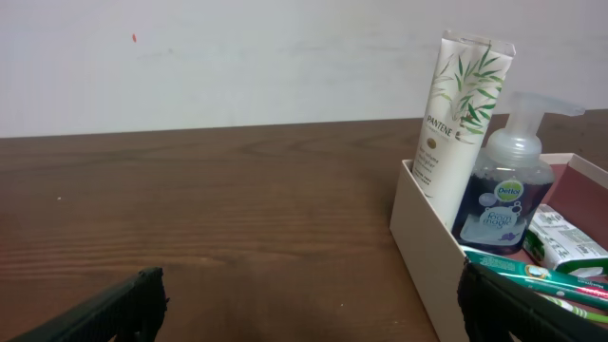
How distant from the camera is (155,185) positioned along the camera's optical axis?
437 mm

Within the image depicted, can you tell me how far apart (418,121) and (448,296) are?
593mm

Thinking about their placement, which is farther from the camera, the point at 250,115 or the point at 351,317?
the point at 250,115

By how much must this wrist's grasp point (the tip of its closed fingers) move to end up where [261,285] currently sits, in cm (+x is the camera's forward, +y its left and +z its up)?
(19.8, 4.2, -7.5)

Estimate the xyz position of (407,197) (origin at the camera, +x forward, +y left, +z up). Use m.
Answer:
(0.295, -0.096, -0.025)

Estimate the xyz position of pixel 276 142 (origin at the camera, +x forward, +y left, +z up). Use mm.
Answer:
(549, 52, 51)

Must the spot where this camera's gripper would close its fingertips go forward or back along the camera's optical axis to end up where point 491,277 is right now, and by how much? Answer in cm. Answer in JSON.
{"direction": "back", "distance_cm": 2.0}

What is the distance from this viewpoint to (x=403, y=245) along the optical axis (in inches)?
12.38

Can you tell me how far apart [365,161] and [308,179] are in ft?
0.34

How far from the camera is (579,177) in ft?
1.03

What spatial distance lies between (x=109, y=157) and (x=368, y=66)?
480 millimetres

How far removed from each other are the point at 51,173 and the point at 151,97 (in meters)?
0.20

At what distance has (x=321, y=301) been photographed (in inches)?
10.95

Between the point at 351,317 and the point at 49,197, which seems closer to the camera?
the point at 351,317

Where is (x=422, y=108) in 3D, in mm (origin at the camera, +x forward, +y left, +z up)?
(636, -239, 129)

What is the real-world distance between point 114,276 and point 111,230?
0.08 m

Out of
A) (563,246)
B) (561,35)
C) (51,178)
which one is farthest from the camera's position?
(561,35)

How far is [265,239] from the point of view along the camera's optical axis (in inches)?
13.58

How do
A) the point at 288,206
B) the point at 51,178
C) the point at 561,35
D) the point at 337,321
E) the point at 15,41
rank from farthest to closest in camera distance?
the point at 561,35 → the point at 15,41 → the point at 51,178 → the point at 288,206 → the point at 337,321

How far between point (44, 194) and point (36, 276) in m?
0.17

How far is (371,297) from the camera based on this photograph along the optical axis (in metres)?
0.28

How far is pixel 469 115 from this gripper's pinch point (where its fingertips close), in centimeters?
19.3

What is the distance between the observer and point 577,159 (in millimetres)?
315

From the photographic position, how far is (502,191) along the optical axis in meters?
0.28

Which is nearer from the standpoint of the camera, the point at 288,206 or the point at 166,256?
the point at 166,256

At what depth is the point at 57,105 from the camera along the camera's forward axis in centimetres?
55.2

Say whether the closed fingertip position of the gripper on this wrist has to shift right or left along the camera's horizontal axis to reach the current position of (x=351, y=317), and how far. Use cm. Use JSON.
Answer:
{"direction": "right", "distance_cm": 4.0}
